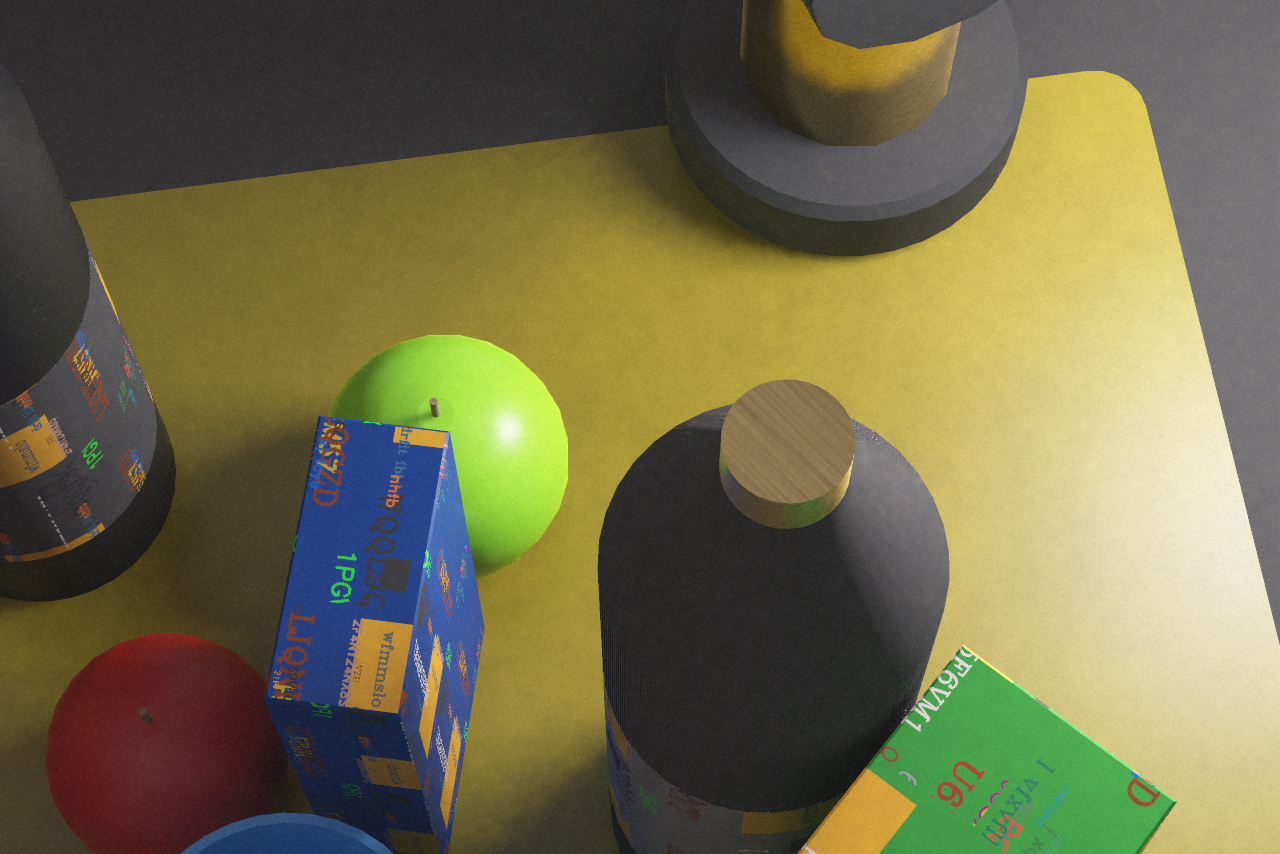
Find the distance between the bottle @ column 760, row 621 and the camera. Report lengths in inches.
25.0
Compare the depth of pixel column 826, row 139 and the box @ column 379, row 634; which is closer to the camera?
box @ column 379, row 634
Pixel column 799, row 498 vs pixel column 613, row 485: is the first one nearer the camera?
yes
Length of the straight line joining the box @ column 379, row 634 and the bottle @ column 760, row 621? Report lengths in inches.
5.4
